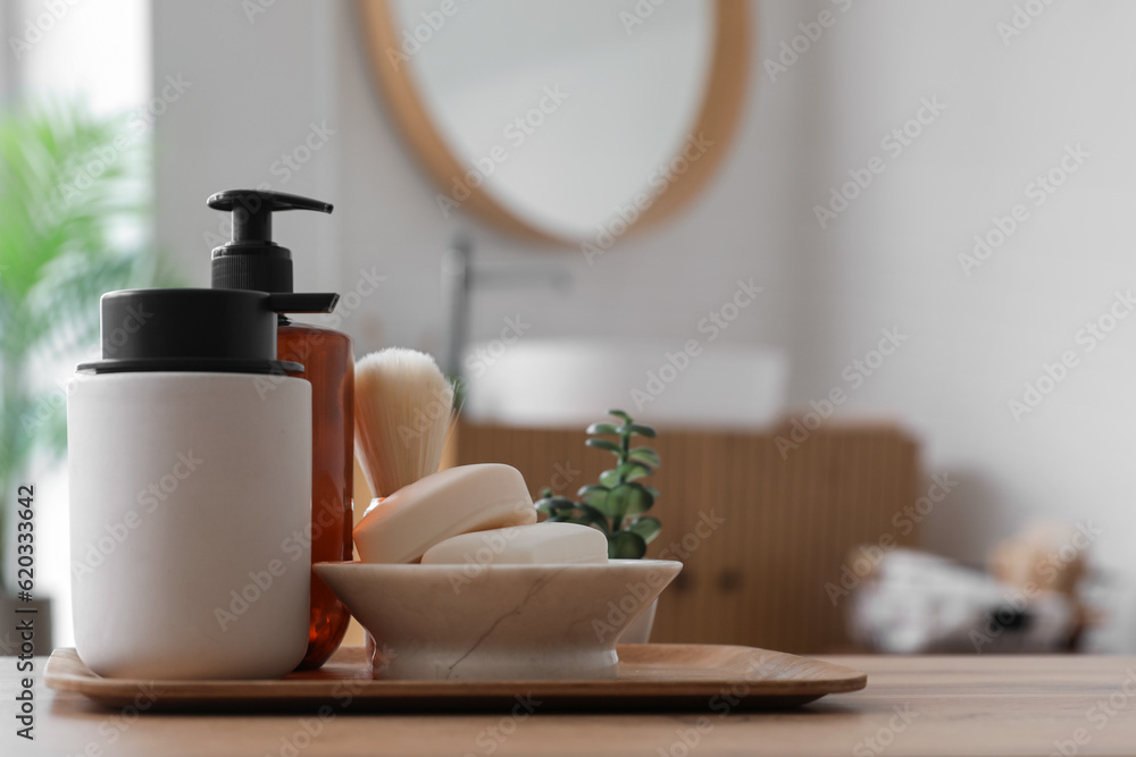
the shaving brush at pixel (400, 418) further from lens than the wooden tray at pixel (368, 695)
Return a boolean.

true

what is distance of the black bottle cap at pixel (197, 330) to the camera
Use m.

0.58 metres

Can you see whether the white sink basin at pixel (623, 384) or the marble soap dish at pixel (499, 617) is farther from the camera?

the white sink basin

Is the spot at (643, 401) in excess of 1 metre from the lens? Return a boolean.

true

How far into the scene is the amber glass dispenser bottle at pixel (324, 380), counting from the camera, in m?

0.65 metres

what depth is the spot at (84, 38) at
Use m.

2.07 metres

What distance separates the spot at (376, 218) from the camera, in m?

2.29 metres

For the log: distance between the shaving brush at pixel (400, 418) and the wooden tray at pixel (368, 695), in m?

0.13 metres

